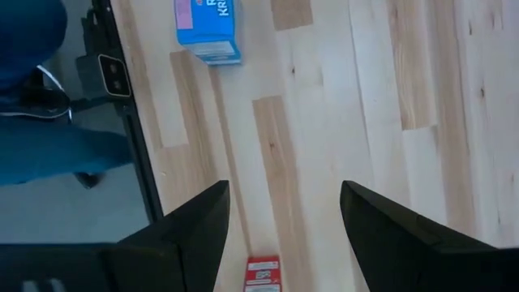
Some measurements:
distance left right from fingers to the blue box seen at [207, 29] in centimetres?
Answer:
5.3 left
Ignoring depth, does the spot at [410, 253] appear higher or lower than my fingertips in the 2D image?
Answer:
lower
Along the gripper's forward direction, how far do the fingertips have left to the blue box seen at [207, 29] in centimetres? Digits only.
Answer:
12.0
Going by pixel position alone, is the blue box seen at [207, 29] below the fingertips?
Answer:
no
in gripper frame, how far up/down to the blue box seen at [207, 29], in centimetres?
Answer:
7.0 up
